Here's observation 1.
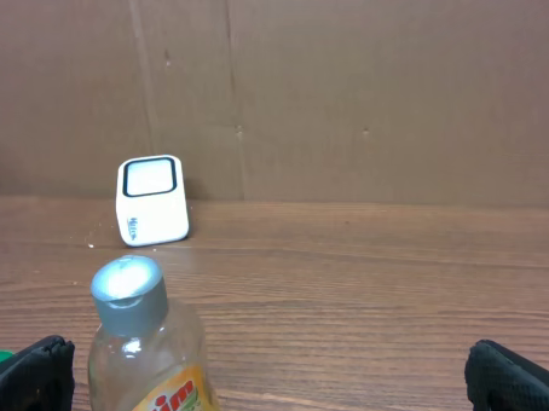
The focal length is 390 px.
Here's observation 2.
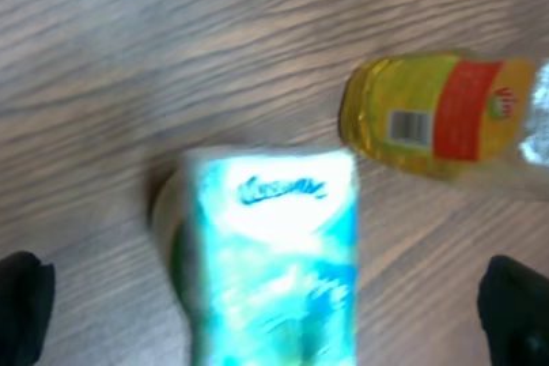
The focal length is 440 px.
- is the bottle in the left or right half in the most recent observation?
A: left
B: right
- B
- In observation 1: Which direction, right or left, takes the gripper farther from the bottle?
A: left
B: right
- B
